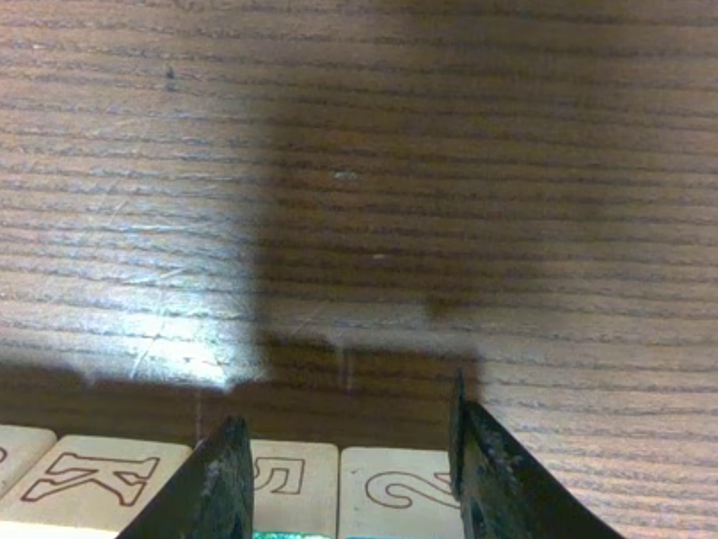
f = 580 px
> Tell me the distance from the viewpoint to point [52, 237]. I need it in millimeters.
116
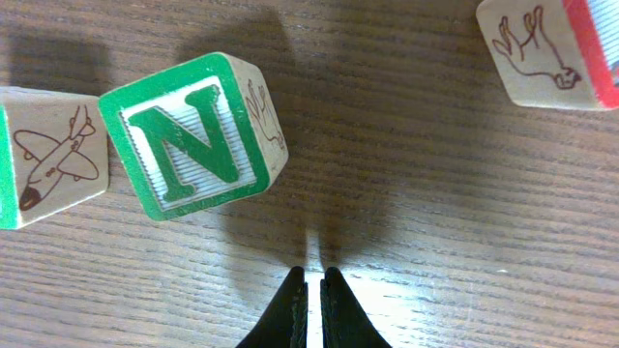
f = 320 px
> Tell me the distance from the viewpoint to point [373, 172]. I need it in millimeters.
95
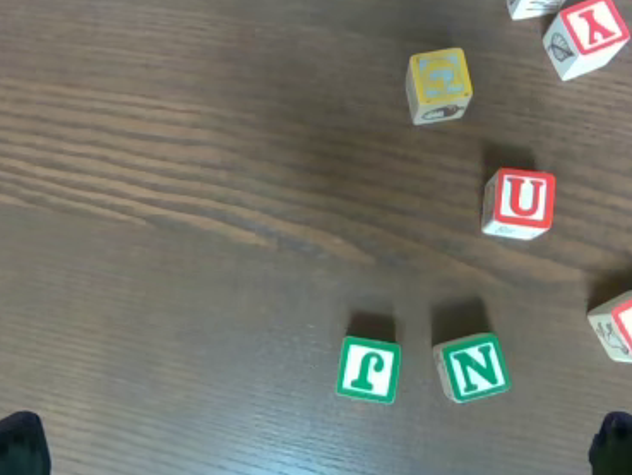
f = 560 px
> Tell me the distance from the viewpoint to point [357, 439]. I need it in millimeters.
306
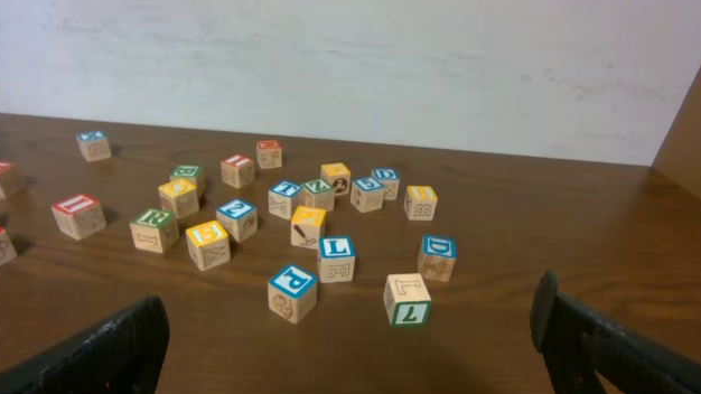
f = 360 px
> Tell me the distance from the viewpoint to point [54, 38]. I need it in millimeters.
537
